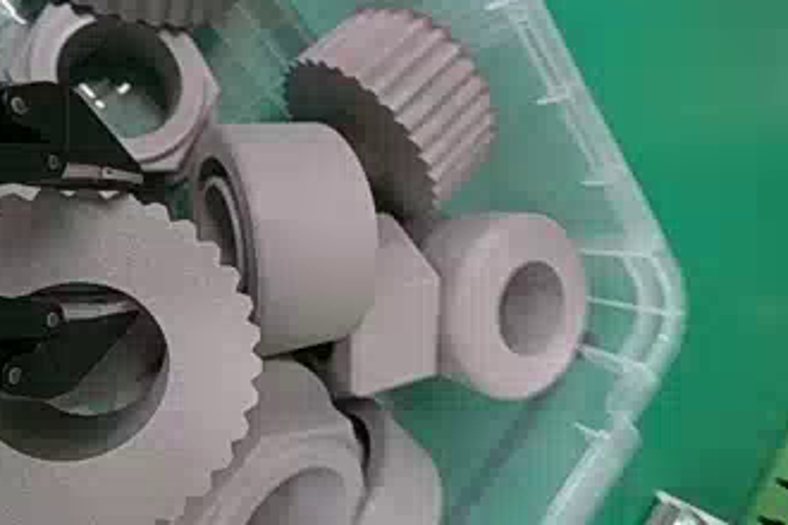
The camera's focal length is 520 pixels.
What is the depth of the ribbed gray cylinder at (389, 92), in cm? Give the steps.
True size ≈ 9.1 cm
Edges: (329, 32), (470, 172)
Size in pixels = √((470 − 329)² + (172 − 32)²) = 199 px
Depth = focal length × true size / size in pixels = 520 × 9.1 / 199 = 23.8 cm
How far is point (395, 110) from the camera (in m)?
0.218
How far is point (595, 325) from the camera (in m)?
0.292
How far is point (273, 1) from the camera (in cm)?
29.4
